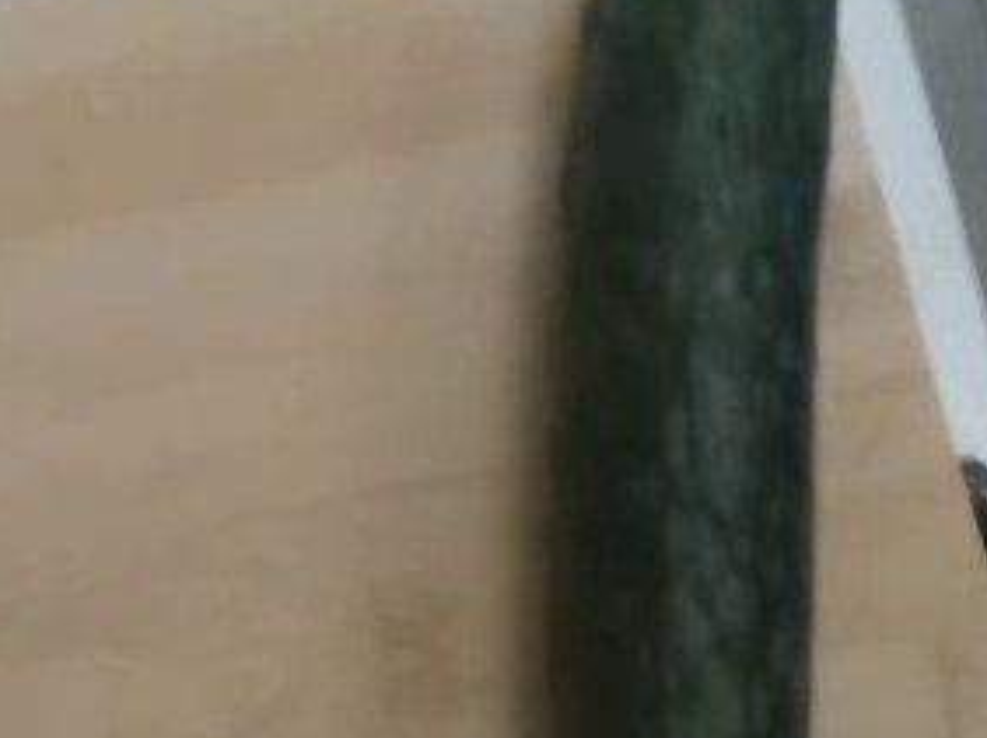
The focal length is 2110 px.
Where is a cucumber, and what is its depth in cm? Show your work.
Pixel: (677, 536)
Edges: (546, 517), (808, 521)
Size in the image = √((808 - 546)² + (521 - 517)²) = 262 px
Real size ≈ 3.5 cm
Distance from the camera = focal length · real size / size in the image = 2110 · 3.5 / 262 = 28.2 cm
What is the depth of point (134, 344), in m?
0.333
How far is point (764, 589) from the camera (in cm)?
27.8
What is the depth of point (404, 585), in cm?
31.6
